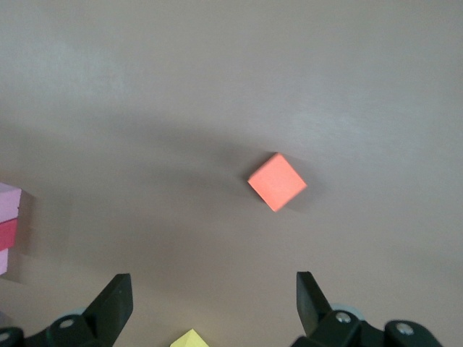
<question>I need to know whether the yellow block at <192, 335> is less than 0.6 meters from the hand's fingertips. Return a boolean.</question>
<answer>true</answer>
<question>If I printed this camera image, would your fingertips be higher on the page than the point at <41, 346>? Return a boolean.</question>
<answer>true</answer>
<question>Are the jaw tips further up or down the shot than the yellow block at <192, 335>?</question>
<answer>up</answer>
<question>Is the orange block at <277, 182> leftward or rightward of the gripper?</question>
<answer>right</answer>
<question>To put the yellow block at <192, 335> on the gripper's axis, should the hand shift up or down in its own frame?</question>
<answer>down</answer>
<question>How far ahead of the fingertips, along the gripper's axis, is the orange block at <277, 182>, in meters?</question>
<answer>0.248 meters</answer>
